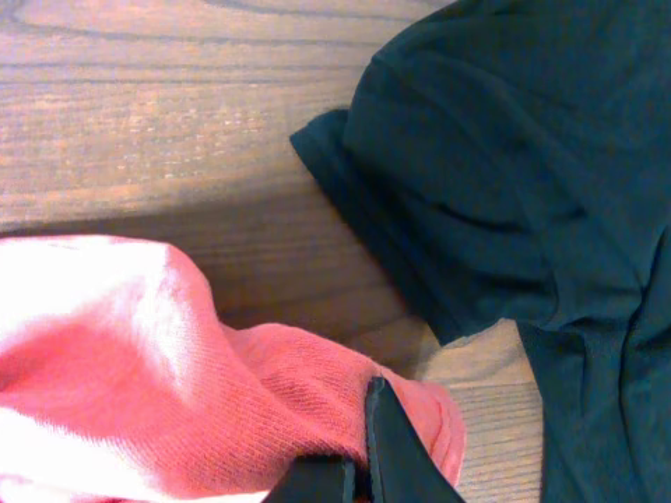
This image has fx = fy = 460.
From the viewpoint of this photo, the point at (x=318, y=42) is 289 millimeters away.
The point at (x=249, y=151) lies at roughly 279 millimeters from the camera.
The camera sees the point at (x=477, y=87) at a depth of 269 millimeters.
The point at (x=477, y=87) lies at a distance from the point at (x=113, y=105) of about 224 millimeters.
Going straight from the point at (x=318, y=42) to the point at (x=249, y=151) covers 84 millimeters.
